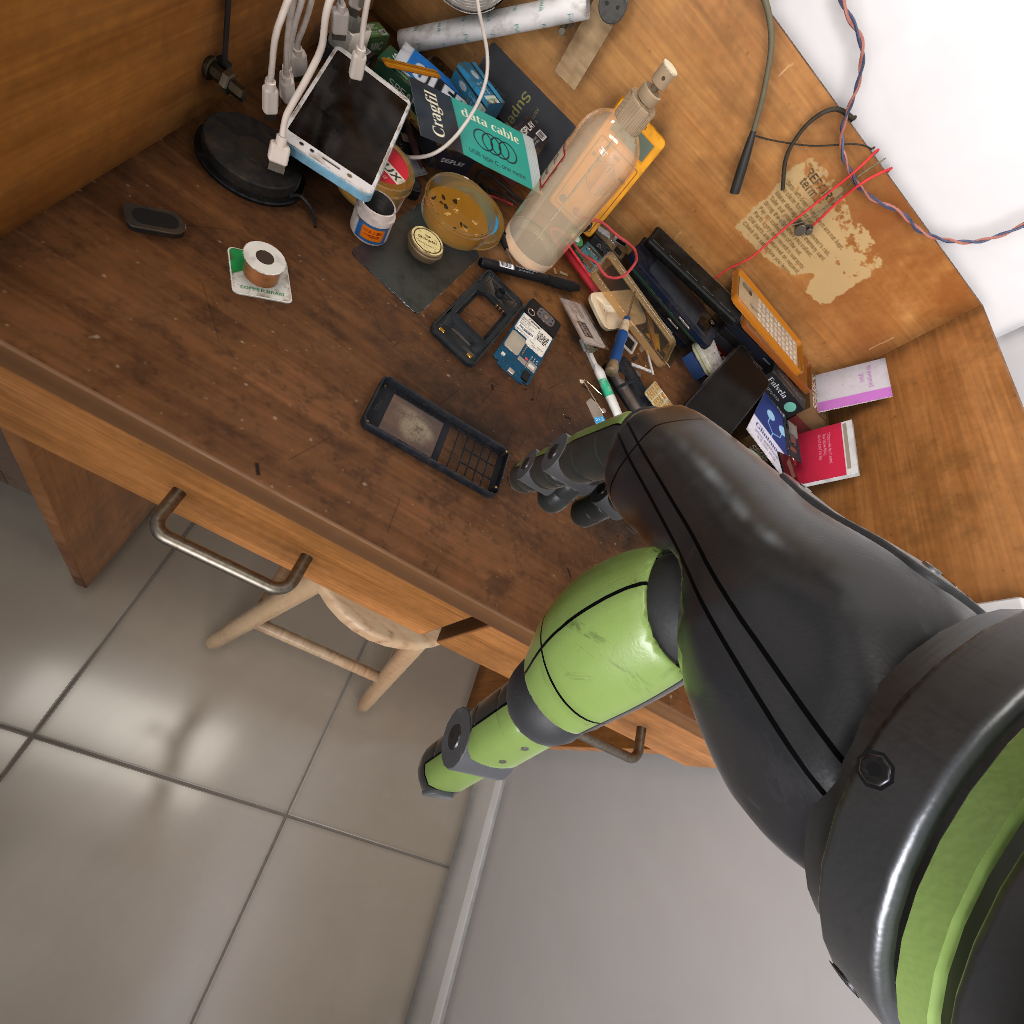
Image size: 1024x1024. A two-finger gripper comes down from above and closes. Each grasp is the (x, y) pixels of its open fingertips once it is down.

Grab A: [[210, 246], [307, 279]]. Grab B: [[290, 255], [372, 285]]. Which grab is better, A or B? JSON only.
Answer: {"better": "A", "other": "misses"}

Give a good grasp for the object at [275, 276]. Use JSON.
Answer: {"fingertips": [[223, 257], [294, 286]]}

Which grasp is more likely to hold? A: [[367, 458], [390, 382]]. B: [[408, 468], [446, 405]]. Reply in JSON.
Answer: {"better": "B", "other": "off_balance"}

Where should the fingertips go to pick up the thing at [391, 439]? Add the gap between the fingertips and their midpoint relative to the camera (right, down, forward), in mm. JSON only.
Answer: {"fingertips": [[424, 476], [451, 408]], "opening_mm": 73, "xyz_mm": [-60, -58, 411]}

